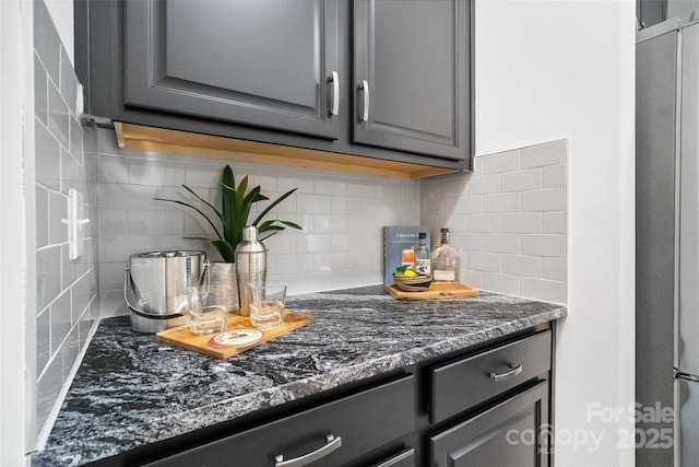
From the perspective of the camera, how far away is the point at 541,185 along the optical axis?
4.13 ft

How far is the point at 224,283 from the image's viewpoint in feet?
3.50

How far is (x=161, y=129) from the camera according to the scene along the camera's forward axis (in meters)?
0.90

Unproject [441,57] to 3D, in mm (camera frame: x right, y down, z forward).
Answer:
(356, -678, 1353)

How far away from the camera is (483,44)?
4.72 feet

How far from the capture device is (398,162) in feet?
4.47

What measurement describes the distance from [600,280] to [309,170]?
3.58ft

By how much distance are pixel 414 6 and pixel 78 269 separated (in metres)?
1.32

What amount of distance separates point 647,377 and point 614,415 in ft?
0.55

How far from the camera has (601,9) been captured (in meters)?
1.11

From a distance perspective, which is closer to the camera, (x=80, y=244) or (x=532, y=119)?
(x=80, y=244)

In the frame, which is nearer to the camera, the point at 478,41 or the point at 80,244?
the point at 80,244

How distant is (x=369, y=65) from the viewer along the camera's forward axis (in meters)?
1.17

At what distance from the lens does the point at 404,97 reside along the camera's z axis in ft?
4.14

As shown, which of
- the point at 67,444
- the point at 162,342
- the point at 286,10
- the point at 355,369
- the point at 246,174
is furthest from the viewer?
the point at 246,174

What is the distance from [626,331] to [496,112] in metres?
0.89

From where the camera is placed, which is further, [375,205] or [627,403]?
[375,205]

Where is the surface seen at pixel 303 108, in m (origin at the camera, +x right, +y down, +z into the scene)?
(-0.14, -0.37, 1.06)

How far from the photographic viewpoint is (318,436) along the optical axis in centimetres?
66

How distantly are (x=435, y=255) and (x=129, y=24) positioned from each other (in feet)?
4.32

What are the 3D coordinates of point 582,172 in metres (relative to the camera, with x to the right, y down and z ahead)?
(0.77, -0.20, 1.15)

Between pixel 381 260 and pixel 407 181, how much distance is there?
0.42 metres

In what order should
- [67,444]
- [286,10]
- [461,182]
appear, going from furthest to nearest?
1. [461,182]
2. [286,10]
3. [67,444]
